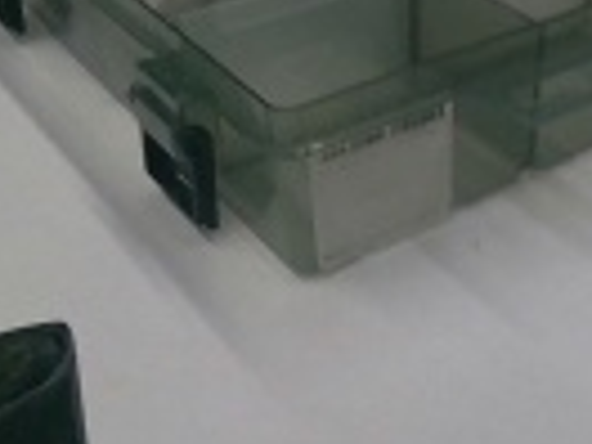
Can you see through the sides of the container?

Yes, they're see-through.

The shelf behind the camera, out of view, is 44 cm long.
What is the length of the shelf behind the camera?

The shelf behind the camera is 44 cm long.

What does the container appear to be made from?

It seems to be made of tinted, translucent plastic.

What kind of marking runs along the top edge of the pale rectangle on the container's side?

A row of small, blurry marks

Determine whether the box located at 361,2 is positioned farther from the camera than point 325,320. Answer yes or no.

Yes.

